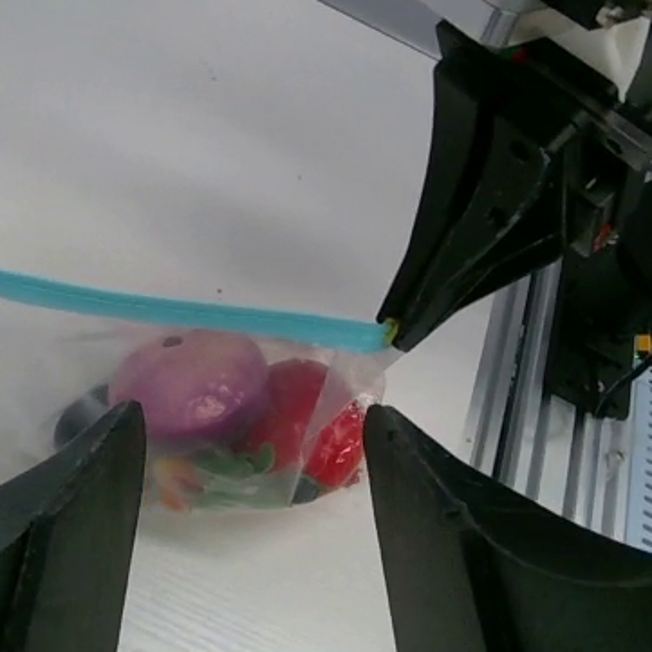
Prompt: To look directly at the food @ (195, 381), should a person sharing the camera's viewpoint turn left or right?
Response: Left

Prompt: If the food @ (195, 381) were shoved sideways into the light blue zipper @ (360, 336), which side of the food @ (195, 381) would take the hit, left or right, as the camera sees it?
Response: Right

